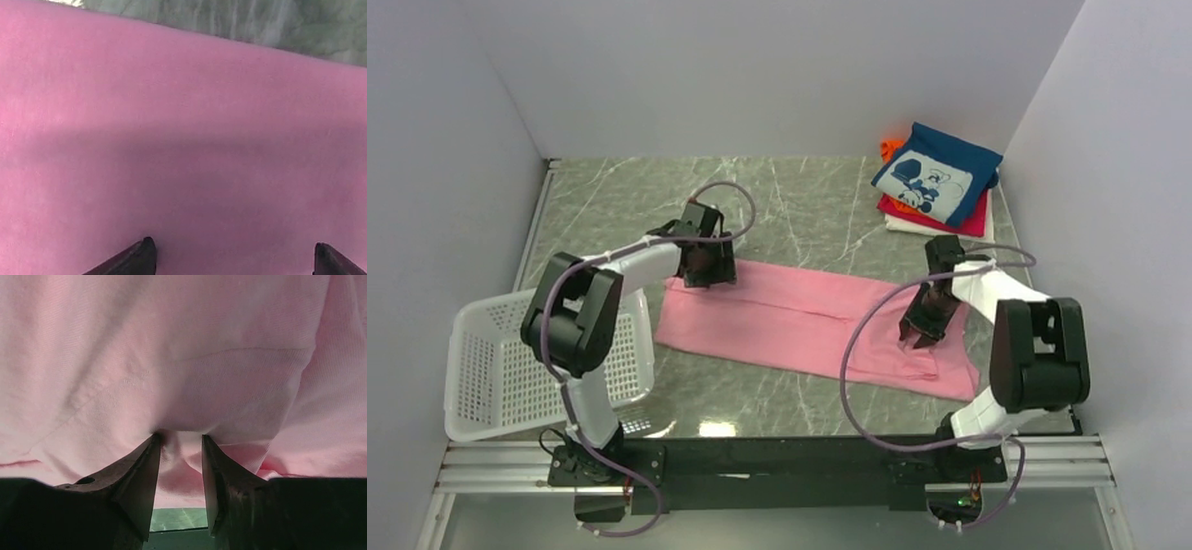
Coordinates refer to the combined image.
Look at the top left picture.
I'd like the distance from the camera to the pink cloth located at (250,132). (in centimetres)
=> Somewhere near 14 cm.
